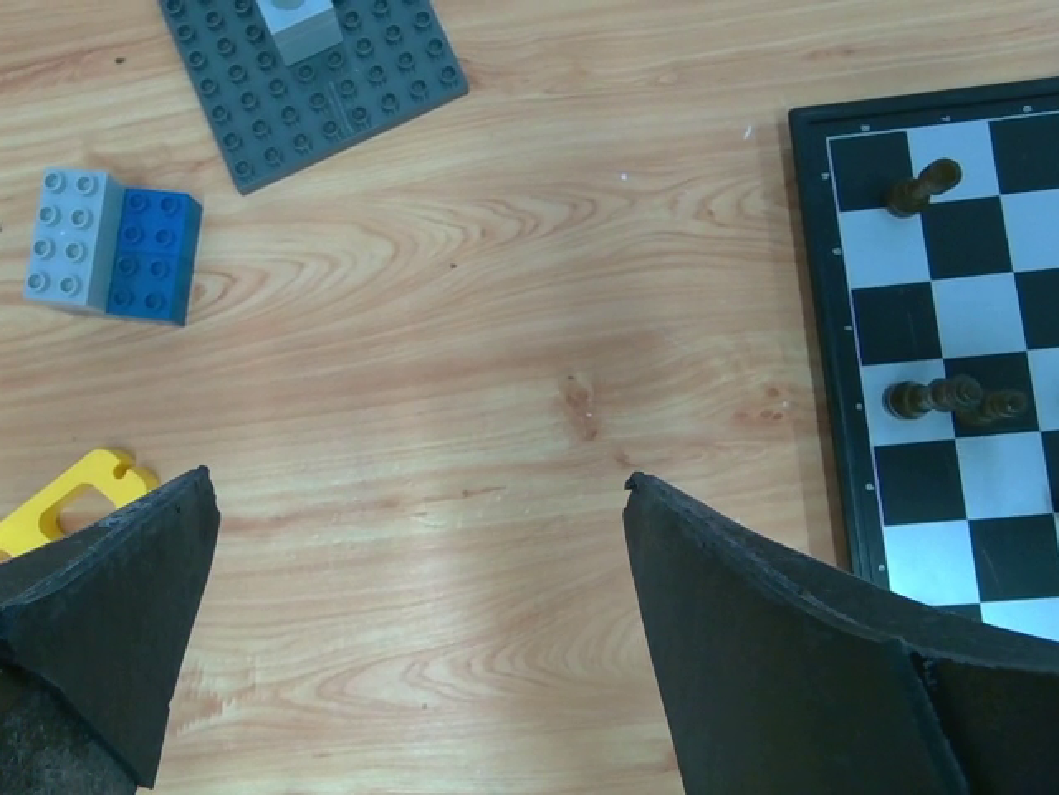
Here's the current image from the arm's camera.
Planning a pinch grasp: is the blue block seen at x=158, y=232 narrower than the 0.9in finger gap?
No.
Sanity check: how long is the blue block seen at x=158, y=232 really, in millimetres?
Around 63mm long.
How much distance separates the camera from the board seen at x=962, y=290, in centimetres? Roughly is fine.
Close to 32cm.
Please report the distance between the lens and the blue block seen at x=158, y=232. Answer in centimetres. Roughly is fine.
Around 35cm.
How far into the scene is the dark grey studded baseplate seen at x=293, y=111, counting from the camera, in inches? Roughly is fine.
About 14in from the camera.
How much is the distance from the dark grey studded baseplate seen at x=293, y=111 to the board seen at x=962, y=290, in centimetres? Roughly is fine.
Straight line: 32cm.
